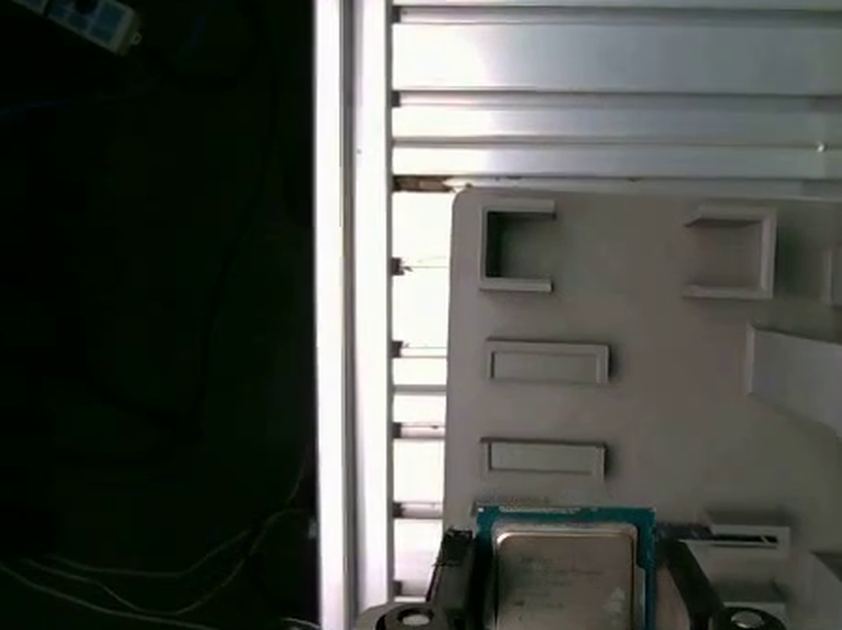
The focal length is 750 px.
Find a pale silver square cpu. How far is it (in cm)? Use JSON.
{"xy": [567, 578], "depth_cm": 15.5}
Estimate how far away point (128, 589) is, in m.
1.23
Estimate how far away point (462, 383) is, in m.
0.35
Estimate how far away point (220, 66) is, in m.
1.17
